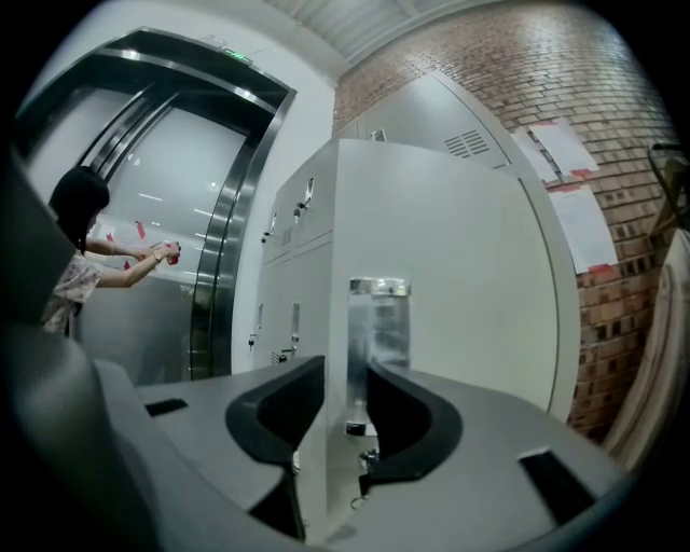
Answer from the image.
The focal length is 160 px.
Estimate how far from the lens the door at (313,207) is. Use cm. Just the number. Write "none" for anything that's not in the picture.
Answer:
49.3
